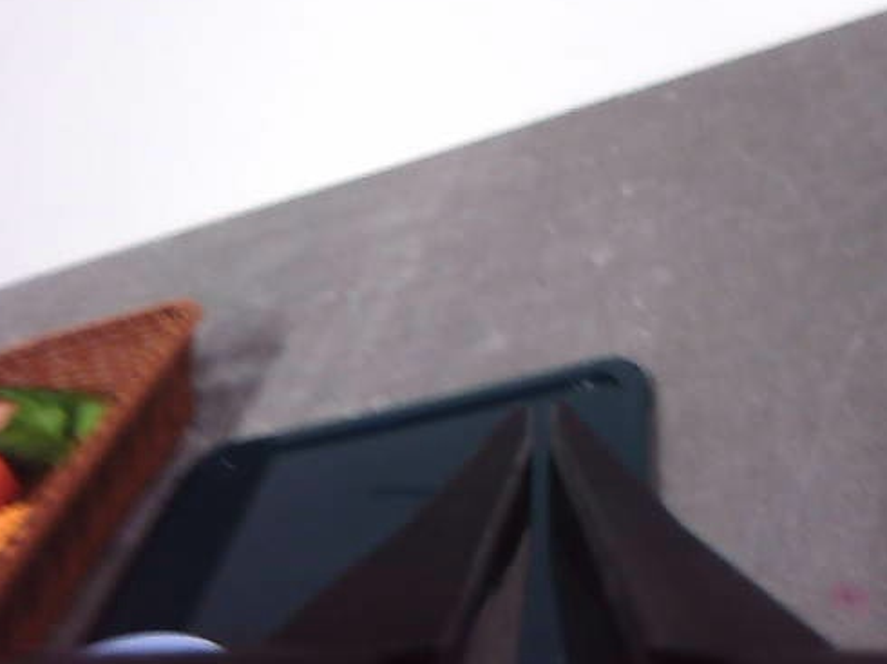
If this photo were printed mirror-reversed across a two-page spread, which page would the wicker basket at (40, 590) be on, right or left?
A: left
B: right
B
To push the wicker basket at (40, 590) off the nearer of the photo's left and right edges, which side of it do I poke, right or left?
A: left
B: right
B
